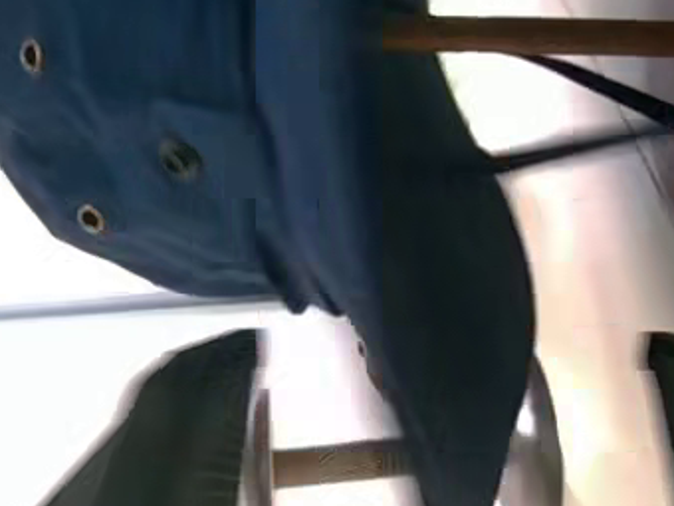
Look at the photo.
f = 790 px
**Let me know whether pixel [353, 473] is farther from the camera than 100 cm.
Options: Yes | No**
No

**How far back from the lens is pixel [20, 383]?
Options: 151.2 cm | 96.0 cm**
96.0 cm

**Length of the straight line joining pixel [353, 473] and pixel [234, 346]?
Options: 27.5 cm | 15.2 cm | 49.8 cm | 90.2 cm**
49.8 cm

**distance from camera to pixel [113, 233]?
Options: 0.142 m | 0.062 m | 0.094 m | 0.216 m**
0.216 m

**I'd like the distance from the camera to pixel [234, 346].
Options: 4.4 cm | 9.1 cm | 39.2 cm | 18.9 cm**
9.1 cm

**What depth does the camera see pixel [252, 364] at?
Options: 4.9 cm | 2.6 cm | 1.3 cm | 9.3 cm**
9.3 cm

